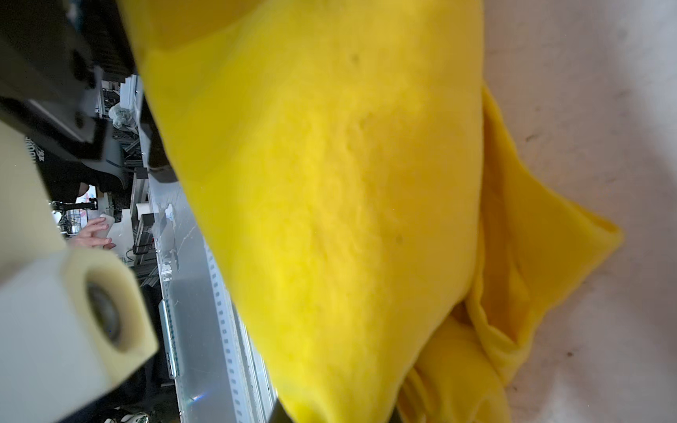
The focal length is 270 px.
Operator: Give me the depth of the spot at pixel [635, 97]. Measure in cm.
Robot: Seen from the camera, the spot at pixel [635, 97] lies at a depth of 6.6 cm.
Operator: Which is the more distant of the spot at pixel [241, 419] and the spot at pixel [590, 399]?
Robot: Of the spot at pixel [241, 419] and the spot at pixel [590, 399], the more remote from the camera is the spot at pixel [241, 419].
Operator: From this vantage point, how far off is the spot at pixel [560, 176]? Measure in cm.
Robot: Along the camera's viewing axis, the spot at pixel [560, 176] is 7.8 cm out.
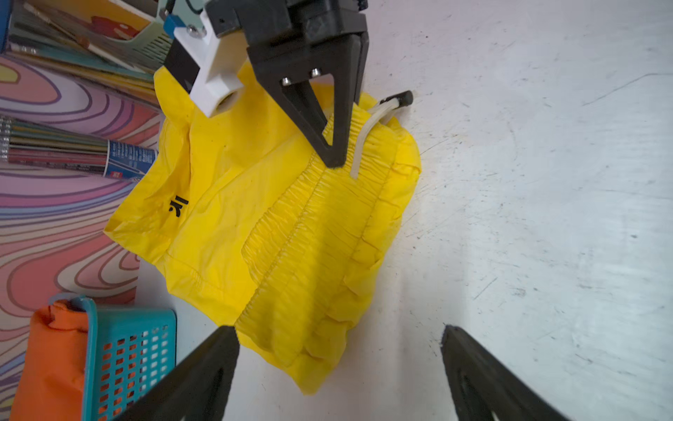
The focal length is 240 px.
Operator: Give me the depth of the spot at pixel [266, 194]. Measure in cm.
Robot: Seen from the camera, the spot at pixel [266, 194] lies at a depth of 24.5 cm.
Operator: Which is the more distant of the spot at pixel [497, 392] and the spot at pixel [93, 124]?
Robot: Of the spot at pixel [497, 392] and the spot at pixel [93, 124], the more remote from the camera is the spot at pixel [93, 124].
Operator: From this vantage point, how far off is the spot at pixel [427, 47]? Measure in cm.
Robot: Along the camera's viewing axis, the spot at pixel [427, 47] is 19.7 cm out.
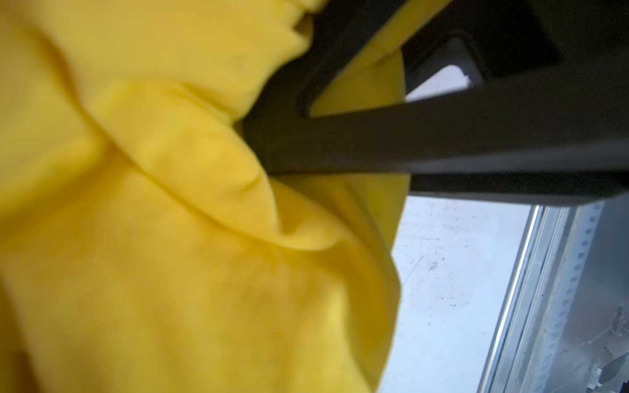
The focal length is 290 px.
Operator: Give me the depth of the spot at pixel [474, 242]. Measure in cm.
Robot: Seen from the camera, the spot at pixel [474, 242] lies at a depth of 19.4 cm.
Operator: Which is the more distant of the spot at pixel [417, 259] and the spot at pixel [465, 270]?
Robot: Of the spot at pixel [417, 259] and the spot at pixel [465, 270], the more remote from the camera is the spot at pixel [465, 270].
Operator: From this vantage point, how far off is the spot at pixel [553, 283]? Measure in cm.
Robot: Along the camera's viewing axis, the spot at pixel [553, 283] is 28.3 cm out.
